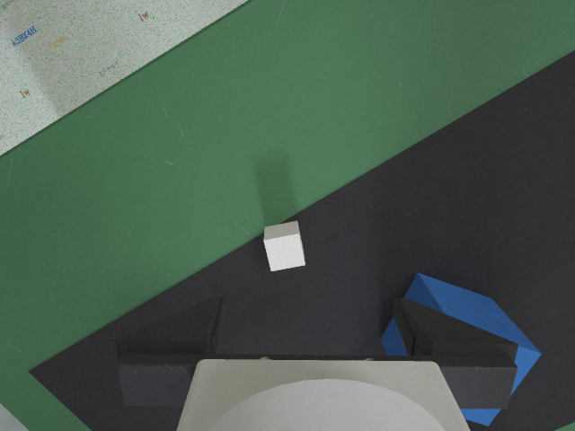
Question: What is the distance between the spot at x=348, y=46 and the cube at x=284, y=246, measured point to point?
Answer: Estimated: 12.7 cm.

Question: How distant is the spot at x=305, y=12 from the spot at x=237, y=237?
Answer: It comes to 14.7 cm.

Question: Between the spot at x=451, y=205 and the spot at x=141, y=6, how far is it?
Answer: Roughly 83.2 cm in a straight line.

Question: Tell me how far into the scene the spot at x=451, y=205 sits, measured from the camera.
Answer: Estimated at 26.9 cm.

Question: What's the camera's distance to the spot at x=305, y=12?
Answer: 22.7 cm or so.

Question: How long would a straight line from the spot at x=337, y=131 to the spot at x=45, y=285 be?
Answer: 23.3 cm

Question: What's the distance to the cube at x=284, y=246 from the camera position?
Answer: Roughly 25.3 cm.

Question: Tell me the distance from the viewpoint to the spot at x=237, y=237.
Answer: Estimated at 27.5 cm.

